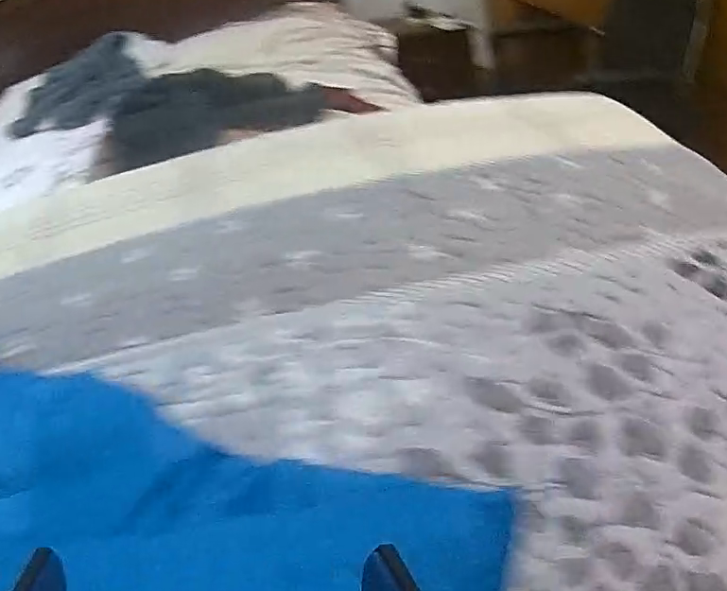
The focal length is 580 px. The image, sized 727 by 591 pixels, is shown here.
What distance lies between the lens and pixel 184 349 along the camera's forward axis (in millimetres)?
353

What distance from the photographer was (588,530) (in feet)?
0.773

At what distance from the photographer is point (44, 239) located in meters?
0.512

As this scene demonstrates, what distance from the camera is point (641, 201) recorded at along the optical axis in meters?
0.446

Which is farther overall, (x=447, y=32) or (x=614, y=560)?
(x=447, y=32)

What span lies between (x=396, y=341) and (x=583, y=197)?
8.99 inches

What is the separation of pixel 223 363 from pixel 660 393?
25.7 centimetres

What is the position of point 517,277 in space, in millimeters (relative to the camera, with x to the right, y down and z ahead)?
(103, -14, 377)

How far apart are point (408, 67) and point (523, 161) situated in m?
2.069

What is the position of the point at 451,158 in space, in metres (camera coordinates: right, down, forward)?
(0.085, -0.127, 0.525)

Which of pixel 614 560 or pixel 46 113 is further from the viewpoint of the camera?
pixel 46 113

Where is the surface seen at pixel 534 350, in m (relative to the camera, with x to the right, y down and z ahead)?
(0.100, 0.028, 0.326)

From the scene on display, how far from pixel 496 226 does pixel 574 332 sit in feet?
0.392

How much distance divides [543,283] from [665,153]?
0.904 feet

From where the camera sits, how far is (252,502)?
23.9 cm

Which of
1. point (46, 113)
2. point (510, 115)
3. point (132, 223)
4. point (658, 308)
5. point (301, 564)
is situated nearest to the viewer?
point (301, 564)

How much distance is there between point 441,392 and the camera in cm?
30.7

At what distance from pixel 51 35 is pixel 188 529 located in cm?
269.8

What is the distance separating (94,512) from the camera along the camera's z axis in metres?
0.238

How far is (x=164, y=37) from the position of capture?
7.690 ft

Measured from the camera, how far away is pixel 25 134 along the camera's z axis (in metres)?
1.877

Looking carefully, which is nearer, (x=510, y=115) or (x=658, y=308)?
(x=658, y=308)

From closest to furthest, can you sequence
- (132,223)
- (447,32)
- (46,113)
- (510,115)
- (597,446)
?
(597,446) → (132,223) → (510,115) → (46,113) → (447,32)
